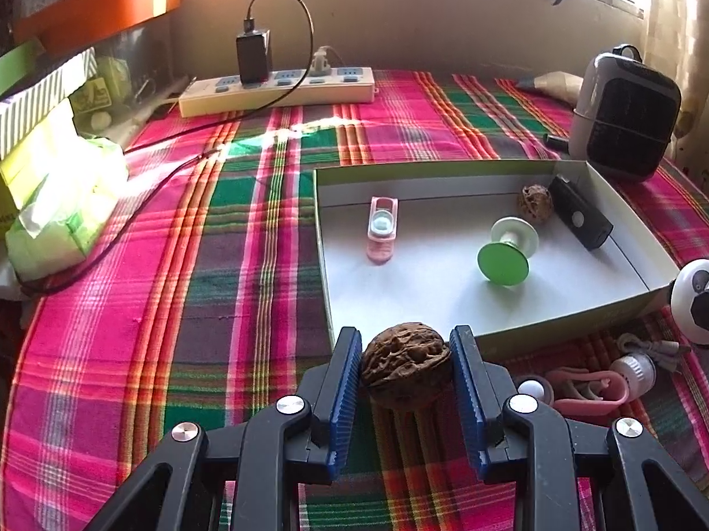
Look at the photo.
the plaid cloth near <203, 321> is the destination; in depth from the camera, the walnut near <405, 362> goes farther
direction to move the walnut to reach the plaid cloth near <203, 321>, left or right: left
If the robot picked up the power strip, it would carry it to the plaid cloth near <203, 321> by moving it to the left in the frame.
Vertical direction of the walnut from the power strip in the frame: down
